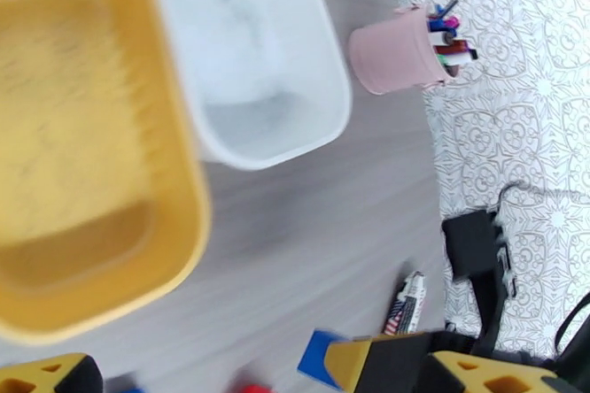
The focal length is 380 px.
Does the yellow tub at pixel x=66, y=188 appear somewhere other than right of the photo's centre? yes
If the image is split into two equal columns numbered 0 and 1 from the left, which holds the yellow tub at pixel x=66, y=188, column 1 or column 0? column 0
